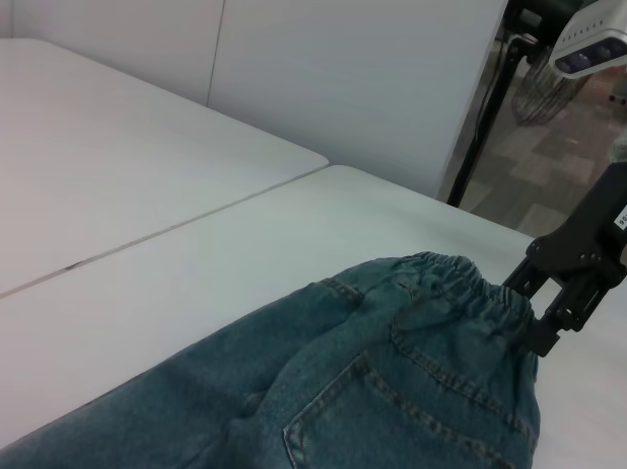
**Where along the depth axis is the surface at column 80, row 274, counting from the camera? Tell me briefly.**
Estimated at 45.5cm.

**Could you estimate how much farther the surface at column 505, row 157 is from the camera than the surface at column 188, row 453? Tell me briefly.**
362.9cm behind.

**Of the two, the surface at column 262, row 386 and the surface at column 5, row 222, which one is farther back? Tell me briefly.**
Probably the surface at column 5, row 222.

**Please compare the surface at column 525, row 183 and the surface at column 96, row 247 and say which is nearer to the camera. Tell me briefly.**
Going with the surface at column 96, row 247.

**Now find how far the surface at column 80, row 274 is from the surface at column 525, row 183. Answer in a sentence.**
The distance is about 339.7cm.

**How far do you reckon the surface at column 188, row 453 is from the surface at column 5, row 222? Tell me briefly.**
roughly 28.1cm

